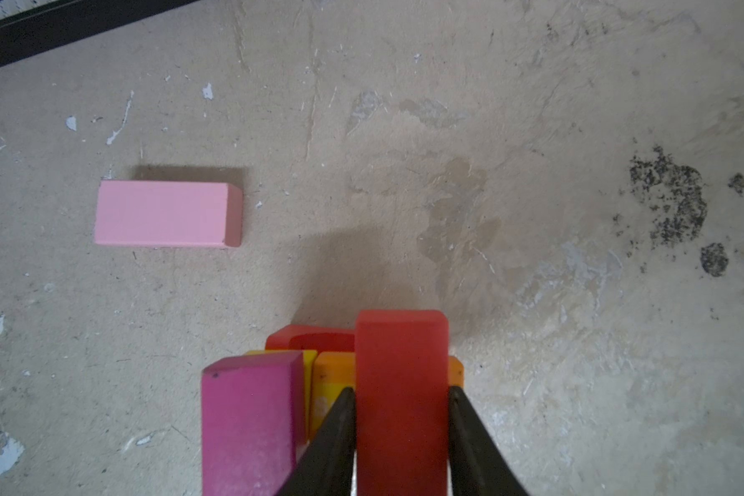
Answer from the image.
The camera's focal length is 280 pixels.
Q1. The gripper is over the red bar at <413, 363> and must go to the pink block at <148, 213>. Which way across the image should it move, right or left?
A1. Left

Q2. Treated as a south-up map, would the yellow block at <310, 354> lie to the south of the pink block at <148, 213>?
A2. No

Q3. If the pink block at <148, 213> and the red bar were packed in a box in reverse order from how the photo shows them, which side would the red bar be on, left or right?
A3. Left

